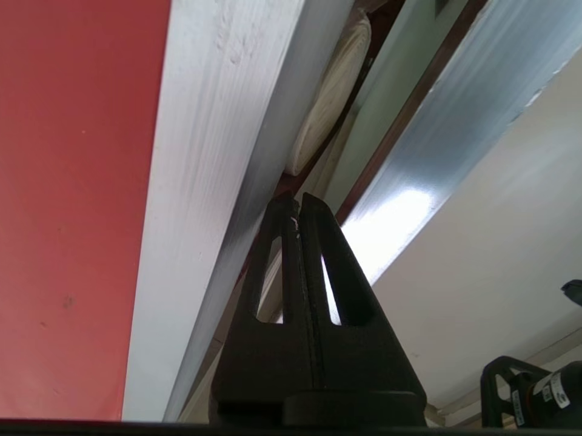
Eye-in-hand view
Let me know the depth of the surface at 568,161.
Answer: The surface at 568,161 sits about 28.9 inches away.
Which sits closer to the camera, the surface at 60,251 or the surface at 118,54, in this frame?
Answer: The surface at 118,54 sits closer.
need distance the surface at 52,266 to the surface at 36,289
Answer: Looks like 1.1 inches.
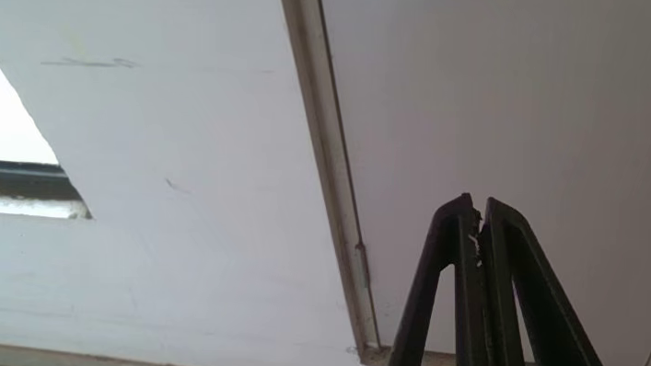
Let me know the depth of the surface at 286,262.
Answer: The surface at 286,262 sits about 39.8 inches away.
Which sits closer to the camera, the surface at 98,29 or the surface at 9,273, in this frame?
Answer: The surface at 98,29 sits closer.
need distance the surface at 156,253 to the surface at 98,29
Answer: Looks like 16.4 inches.
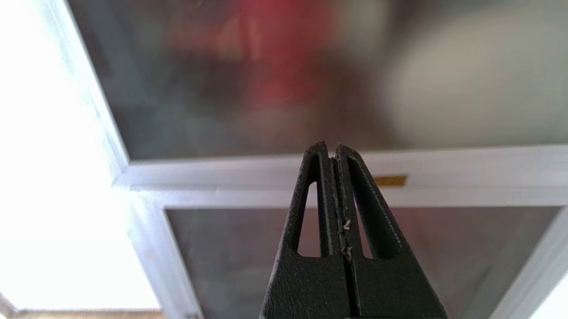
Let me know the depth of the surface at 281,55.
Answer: The surface at 281,55 sits about 13.6 inches away.
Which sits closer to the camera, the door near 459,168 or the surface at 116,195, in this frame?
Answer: The door near 459,168 sits closer.
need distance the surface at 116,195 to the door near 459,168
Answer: Looks like 17.4 inches.
